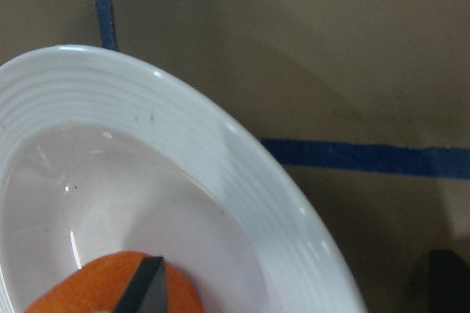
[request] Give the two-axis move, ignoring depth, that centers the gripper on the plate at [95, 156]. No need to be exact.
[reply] 8 cm to the left and 3 cm up
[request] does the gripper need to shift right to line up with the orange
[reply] Nope
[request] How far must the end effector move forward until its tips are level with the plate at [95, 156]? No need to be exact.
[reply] Around 3 cm
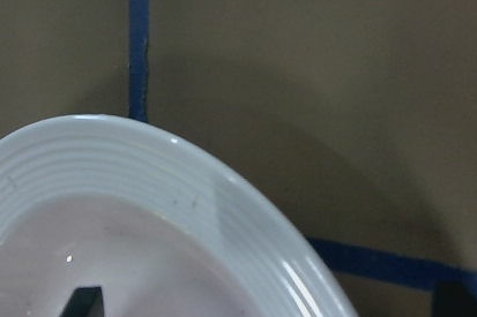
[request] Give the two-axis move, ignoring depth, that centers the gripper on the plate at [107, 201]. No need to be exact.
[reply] 5 cm to the left and 2 cm up
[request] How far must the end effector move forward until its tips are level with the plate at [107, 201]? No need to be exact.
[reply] Around 4 cm
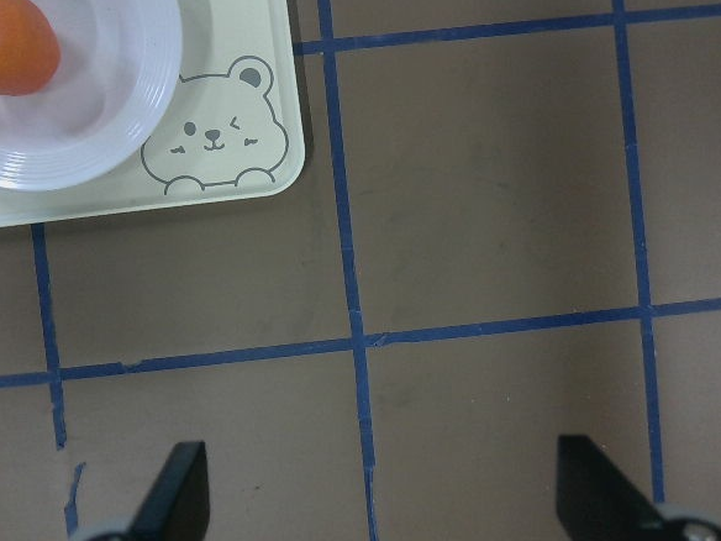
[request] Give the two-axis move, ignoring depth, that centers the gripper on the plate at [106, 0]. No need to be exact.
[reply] 19 cm to the left and 21 cm up
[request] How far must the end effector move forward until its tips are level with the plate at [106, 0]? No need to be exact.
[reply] Around 31 cm
